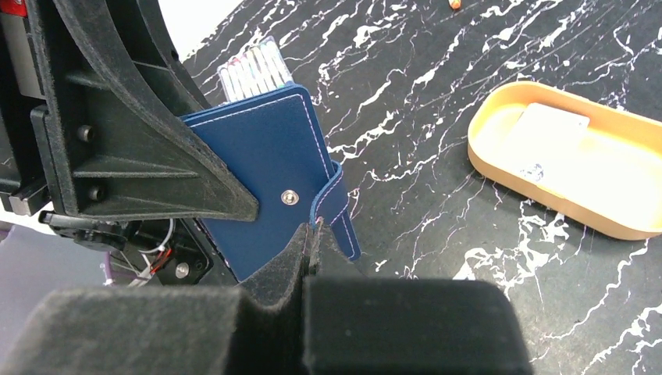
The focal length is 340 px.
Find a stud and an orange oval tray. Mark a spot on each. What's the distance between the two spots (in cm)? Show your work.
Stud: pixel (290, 198), depth ≈ 17.2 cm
Orange oval tray: pixel (500, 164), depth ≈ 34.1 cm
Difference in the image plane ≈ 19.4 cm
Depth difference = 34.1 - 17.2 = 16.9 cm
Total distance = √(difference in the image plane² + depth difference²) = √(19.4² + 16.9²) = 25.7 cm
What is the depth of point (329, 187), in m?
0.163
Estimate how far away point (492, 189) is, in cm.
35.9
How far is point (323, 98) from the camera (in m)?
0.471
